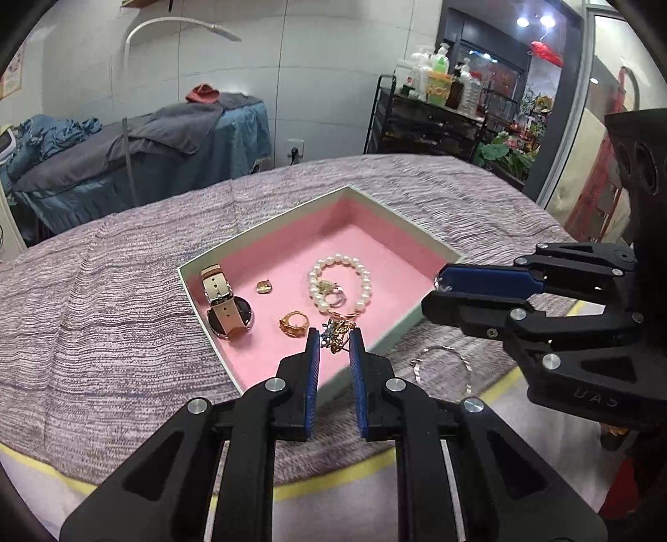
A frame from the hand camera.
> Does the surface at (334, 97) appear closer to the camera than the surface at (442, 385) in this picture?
no
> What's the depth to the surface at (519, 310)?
about 8.6 cm
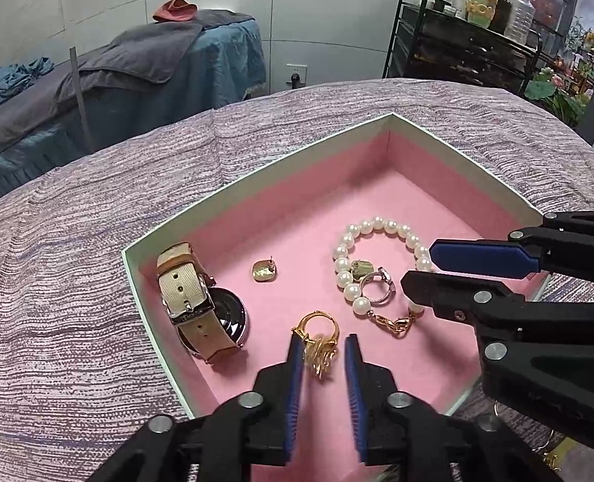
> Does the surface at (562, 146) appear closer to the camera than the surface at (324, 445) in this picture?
no
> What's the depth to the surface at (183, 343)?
about 14.4 cm
